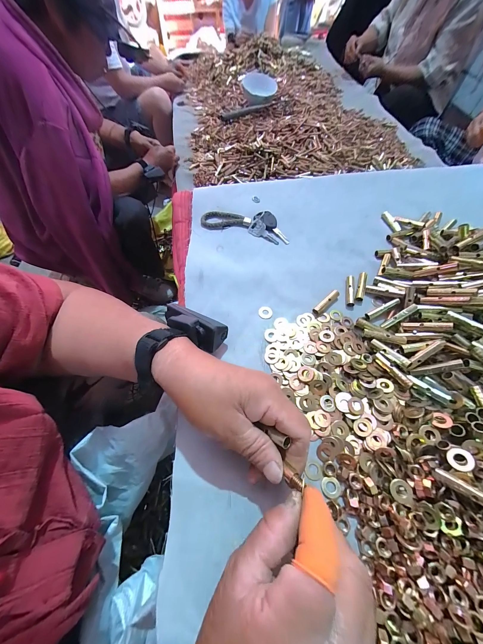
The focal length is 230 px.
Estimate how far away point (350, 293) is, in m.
0.303
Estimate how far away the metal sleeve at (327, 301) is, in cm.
29.8
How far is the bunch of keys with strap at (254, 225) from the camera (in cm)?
36.6
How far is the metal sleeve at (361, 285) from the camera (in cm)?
30.9
